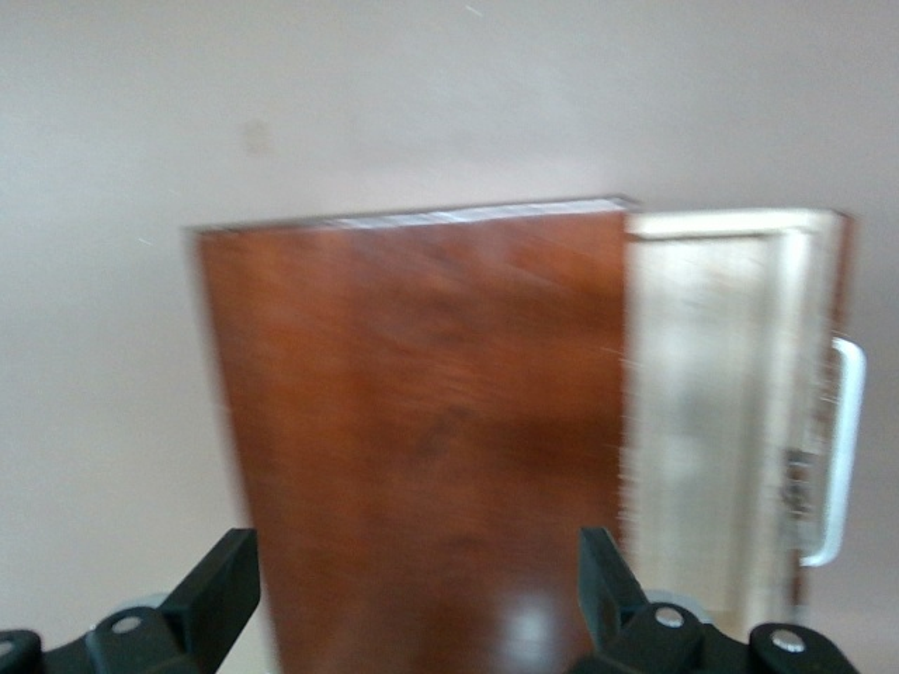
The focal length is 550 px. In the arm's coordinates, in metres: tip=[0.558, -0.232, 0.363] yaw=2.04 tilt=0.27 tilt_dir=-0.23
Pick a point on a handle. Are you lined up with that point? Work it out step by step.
Handle: pixel (850, 354)
Spot straight below the gripper: (484, 370)
Offset right in the image: about 0.224 m
Offset up in the image: about -0.003 m
Image right, in the arm's axes = (cos(yaw), sin(yaw)) = (cos(2.04), sin(2.04)) = (-0.452, 0.892)
Image up, in the arm's axes = (-sin(yaw), cos(yaw)) = (-0.892, -0.452)
Move = offset right * image right + offset up * image up = 0.224 * (-0.452, 0.892) + (-0.003) * (-0.892, -0.452) = (-0.099, 0.201) m
New position = tip + move = (0.558, -0.232) + (-0.099, 0.201) = (0.459, -0.031) m
Distance to move = sqrt((-0.099)^2 + 0.201^2) = 0.224 m
Lined up (within 0.02 m)? 0.224 >= 0.02, so no
